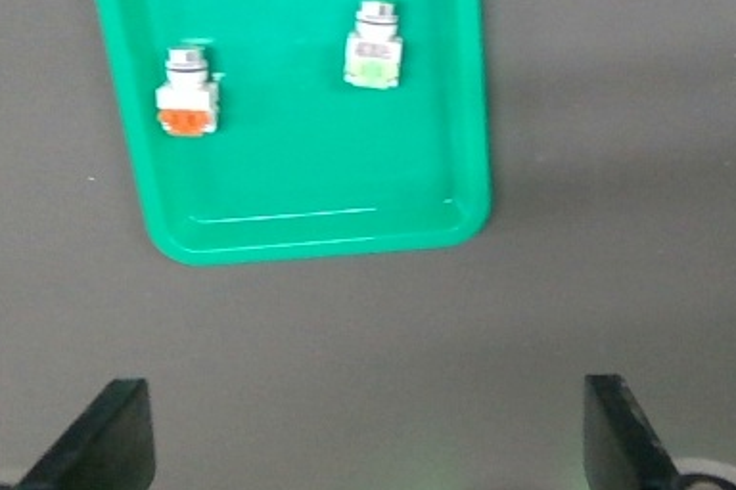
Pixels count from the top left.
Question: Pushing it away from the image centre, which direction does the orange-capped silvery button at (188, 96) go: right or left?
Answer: left

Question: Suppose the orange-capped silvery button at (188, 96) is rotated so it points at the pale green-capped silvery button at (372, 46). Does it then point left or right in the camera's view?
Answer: right

